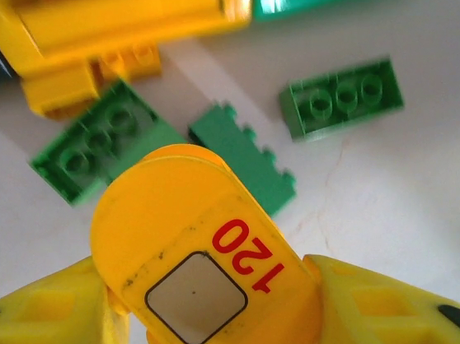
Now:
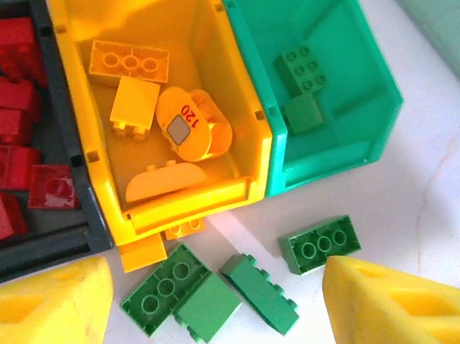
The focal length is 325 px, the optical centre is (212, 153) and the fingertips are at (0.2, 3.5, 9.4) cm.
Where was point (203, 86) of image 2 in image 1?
out of view
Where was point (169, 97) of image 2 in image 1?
out of view
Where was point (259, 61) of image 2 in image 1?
out of view
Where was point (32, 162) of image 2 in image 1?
out of view
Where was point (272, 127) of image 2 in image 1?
out of view
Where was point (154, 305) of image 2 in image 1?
[80, 165]
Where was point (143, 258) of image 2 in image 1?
[56, 91]
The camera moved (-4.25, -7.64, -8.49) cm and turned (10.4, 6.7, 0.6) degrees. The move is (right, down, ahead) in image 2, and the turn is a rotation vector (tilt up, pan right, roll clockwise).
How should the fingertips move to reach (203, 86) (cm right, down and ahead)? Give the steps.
In image 1: out of view, so can't triangulate
Depth by eye ≈ 29.6 cm
Right of the camera = (x - centre x) · depth / focal length = (203 - 212) · 29.6 / 325 = -0.8 cm
Down from the camera = (y - centre y) · depth / focal length = (86 - 153) · 29.6 / 325 = -6.1 cm
From the fingertips = (right, down, depth) - fingertips = (-0.8, -6.1, 29.6) - (0.2, 3.5, 9.4) = (-1.0, -9.6, 20.2) cm
If I closed now, would that point be between the fingertips? no
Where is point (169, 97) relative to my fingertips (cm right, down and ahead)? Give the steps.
In image 1: out of view, so can't triangulate
Depth by eye ≈ 26.0 cm
Right of the camera = (x - centre x) · depth / focal length = (169 - 212) · 26.0 / 325 = -3.4 cm
Down from the camera = (y - centre y) · depth / focal length = (97 - 153) · 26.0 / 325 = -4.5 cm
From the fingertips = (right, down, depth) - fingertips = (-3.4, -4.5, 26.0) - (0.2, 3.5, 9.4) = (-3.6, -8.0, 16.6) cm
If I closed now, would that point be between the fingertips? no
